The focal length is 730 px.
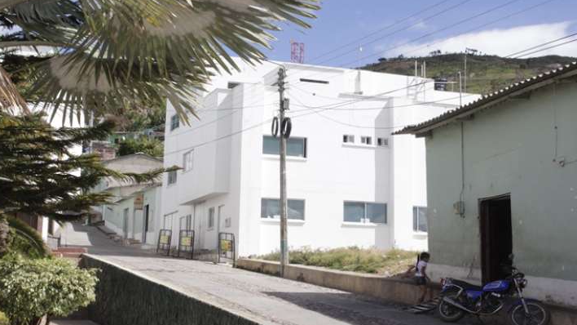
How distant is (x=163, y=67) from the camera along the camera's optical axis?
681 cm

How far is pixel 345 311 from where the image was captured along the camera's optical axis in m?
14.8

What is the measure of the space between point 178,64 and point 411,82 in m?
35.3

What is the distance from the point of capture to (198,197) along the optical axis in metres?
35.2

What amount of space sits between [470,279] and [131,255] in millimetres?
19725

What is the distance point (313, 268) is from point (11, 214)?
1140 cm

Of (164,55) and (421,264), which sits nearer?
(164,55)

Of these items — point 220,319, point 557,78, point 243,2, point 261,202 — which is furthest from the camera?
point 261,202

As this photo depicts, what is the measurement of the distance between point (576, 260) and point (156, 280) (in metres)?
7.67

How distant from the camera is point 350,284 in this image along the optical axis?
19893mm

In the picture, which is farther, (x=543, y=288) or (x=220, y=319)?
(x=543, y=288)

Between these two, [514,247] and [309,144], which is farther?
[309,144]

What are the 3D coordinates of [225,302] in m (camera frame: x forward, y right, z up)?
(14.37, -1.25, -2.77)

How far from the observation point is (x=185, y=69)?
7.47 m

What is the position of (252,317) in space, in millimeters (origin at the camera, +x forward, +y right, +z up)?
(9418, -471, -2005)

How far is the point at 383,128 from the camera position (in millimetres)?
34120

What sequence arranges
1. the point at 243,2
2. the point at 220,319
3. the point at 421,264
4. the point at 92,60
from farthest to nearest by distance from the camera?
1. the point at 421,264
2. the point at 220,319
3. the point at 92,60
4. the point at 243,2

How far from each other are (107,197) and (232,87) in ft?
82.6

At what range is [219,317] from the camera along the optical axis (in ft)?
33.0

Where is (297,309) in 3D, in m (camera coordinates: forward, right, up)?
(14.70, 0.17, -2.97)

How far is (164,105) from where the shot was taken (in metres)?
8.22

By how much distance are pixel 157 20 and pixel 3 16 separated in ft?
11.1

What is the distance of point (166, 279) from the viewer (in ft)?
63.6
